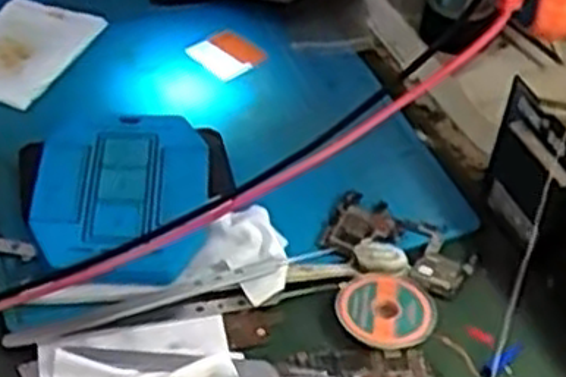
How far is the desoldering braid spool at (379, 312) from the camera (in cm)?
44.8
